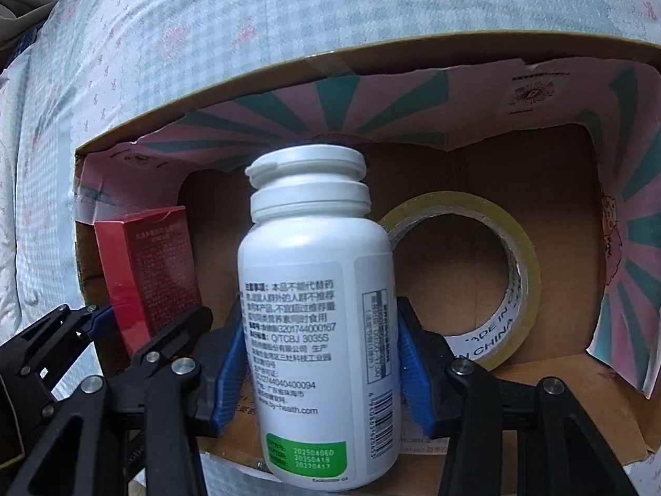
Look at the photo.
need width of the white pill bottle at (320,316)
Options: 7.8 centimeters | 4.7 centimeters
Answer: 4.7 centimeters
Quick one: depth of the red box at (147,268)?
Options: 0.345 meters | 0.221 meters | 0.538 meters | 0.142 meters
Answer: 0.142 meters
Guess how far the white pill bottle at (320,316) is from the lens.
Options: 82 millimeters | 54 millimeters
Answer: 82 millimeters
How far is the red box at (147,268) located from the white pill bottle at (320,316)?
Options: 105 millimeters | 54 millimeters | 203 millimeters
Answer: 105 millimeters
